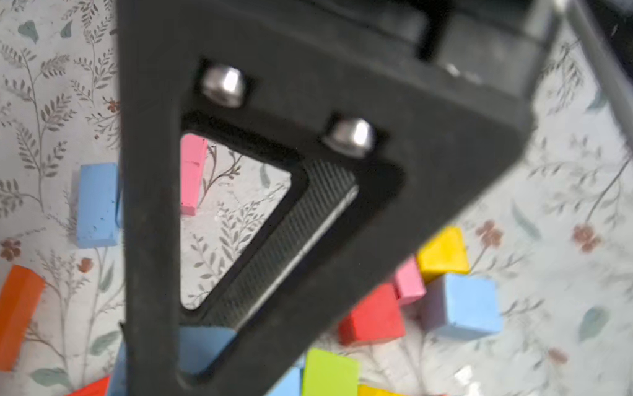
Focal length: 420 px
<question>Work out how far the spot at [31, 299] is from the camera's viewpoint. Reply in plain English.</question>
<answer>The camera sees the spot at [31, 299] at a depth of 0.229 m.</answer>
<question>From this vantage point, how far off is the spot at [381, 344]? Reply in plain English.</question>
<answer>In camera coordinates, the spot at [381, 344] has a depth of 0.296 m.</answer>
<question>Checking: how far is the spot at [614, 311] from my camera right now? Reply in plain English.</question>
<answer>From where the picture was taken, the spot at [614, 311] is about 0.342 m away.</answer>
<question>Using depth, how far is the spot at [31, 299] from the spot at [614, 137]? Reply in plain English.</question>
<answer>The 3D distance between the spot at [31, 299] and the spot at [614, 137] comes to 0.449 m.</answer>
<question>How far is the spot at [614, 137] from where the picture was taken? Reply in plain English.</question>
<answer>From the viewpoint of this photo, the spot at [614, 137] is 0.406 m away.</answer>
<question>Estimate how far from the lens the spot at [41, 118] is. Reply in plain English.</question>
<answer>The depth at the spot at [41, 118] is 0.294 m.</answer>
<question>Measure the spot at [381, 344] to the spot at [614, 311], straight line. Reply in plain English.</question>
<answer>The distance from the spot at [381, 344] to the spot at [614, 311] is 0.154 m.</answer>
